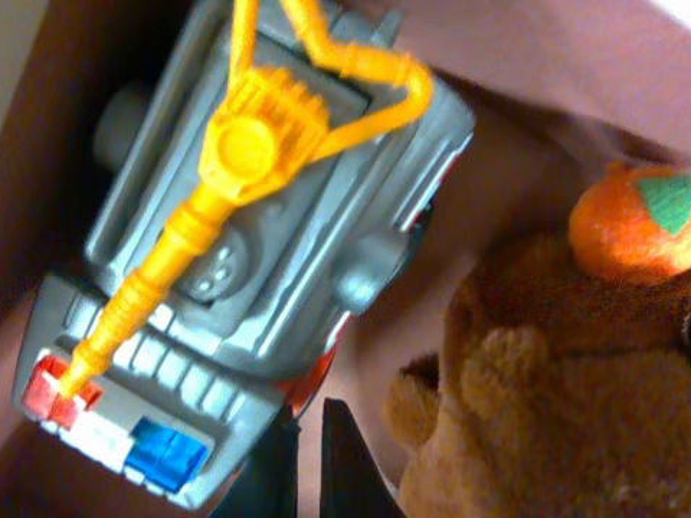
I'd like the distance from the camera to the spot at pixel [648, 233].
approx. 10.8 cm

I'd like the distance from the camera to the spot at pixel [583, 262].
approx. 11.7 cm

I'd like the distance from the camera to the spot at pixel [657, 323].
approx. 10.9 cm

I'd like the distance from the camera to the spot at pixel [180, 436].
approx. 8.0 cm

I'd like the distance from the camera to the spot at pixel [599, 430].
approx. 9.9 cm

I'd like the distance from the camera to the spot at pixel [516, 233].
approx. 14.5 cm

